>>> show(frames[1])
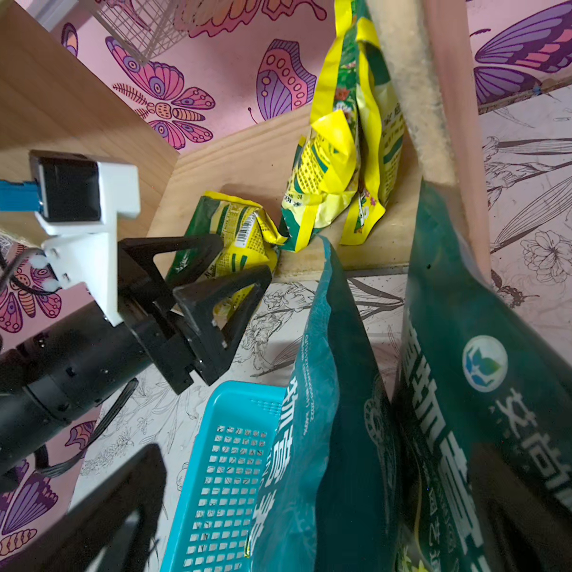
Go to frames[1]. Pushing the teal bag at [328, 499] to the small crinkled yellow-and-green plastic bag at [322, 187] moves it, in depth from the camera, farther
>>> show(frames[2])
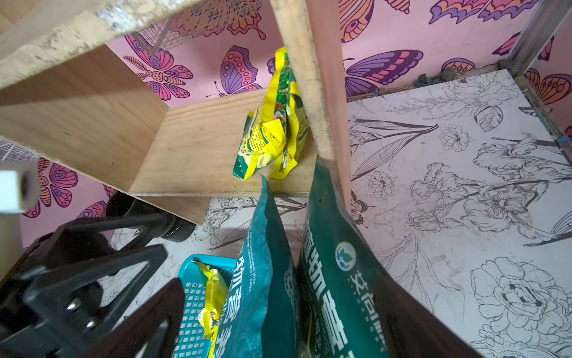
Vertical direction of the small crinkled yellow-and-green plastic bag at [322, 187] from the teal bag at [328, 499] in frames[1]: up
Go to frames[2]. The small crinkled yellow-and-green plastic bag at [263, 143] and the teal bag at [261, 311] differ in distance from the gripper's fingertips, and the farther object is the small crinkled yellow-and-green plastic bag.
